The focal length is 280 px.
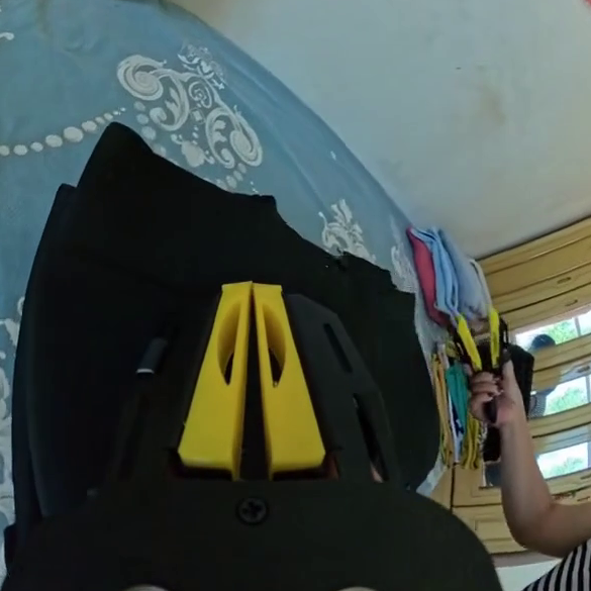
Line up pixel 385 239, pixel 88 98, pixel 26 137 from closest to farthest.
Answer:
pixel 26 137
pixel 88 98
pixel 385 239

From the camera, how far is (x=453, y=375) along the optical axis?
90.6cm

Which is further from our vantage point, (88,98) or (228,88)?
(228,88)

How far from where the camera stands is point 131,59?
0.902 ft

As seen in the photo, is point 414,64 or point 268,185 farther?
point 414,64

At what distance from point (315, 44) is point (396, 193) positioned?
0.719 meters

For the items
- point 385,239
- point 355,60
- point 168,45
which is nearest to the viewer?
point 168,45

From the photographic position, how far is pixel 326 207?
0.593m

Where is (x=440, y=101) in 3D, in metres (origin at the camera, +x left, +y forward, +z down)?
(-0.490, 0.729, -0.610)

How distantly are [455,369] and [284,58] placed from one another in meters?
1.089

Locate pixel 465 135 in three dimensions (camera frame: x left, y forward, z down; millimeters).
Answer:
(-645, 856, -573)

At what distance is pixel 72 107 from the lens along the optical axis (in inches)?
7.83

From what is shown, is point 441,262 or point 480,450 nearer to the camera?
point 480,450

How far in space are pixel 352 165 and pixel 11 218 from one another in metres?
0.891

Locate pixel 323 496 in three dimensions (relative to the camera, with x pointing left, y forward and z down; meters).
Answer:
(-0.007, 0.051, 0.042)

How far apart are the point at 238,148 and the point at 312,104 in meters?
0.480

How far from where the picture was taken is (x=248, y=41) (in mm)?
530

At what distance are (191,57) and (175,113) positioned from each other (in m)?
0.189

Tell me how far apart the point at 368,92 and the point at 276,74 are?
10.89 inches

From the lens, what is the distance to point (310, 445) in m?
0.066

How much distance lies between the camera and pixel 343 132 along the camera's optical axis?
0.841 m

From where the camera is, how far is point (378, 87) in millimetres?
689

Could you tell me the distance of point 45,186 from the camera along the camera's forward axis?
172mm
